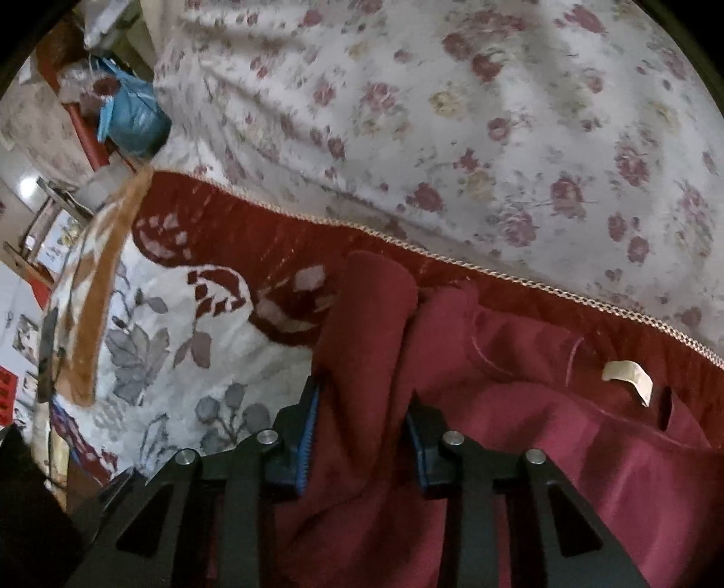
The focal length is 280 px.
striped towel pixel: not in view
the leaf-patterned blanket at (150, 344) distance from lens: 12 inches
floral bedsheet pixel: (498, 136)
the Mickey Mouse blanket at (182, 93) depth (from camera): not found
